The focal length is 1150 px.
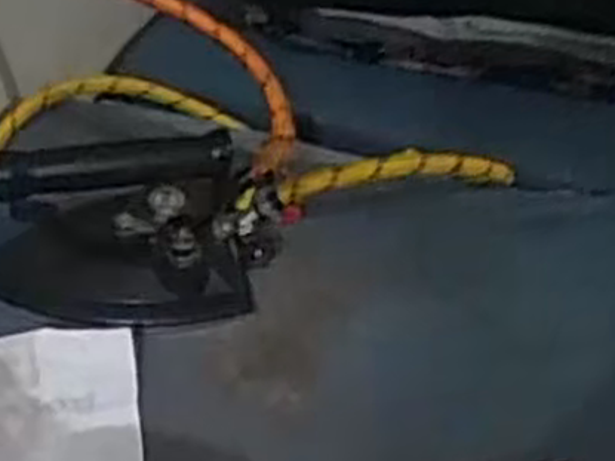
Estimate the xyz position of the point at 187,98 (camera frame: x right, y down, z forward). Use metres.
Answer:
(-0.106, -0.116, 1.026)

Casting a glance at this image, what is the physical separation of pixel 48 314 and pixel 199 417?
0.437 feet

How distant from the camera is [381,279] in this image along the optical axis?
820mm

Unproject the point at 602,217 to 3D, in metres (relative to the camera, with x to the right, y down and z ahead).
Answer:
(0.222, -0.010, 0.870)

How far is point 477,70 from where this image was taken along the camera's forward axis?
1.090 meters

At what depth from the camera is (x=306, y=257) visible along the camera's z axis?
2.754 ft

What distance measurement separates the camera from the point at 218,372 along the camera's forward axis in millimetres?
759

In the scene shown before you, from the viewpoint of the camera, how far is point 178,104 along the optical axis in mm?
1023

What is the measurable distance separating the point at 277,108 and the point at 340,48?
26.5 cm

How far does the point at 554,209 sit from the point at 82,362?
371 millimetres

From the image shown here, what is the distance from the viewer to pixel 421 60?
110.2 centimetres

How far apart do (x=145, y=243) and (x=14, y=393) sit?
137mm

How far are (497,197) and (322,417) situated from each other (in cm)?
24.8

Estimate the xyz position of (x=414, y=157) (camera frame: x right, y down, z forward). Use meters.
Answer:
(0.076, -0.051, 0.824)

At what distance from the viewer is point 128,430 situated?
2.367ft

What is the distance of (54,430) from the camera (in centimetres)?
71.3

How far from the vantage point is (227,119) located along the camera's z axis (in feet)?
3.439
